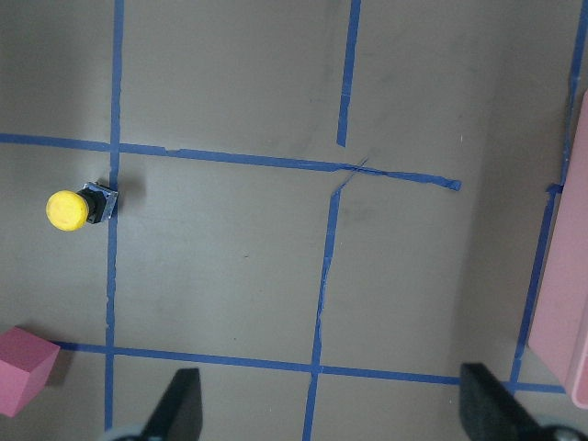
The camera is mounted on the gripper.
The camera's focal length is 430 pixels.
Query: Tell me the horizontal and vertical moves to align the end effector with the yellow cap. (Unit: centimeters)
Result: left by 22.5 and up by 4.3
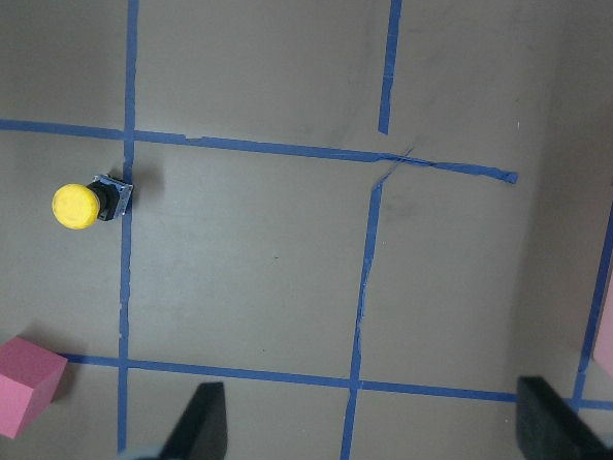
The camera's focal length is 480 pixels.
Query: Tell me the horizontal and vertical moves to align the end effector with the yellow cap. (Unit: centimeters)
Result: left by 22.5 and up by 4.3
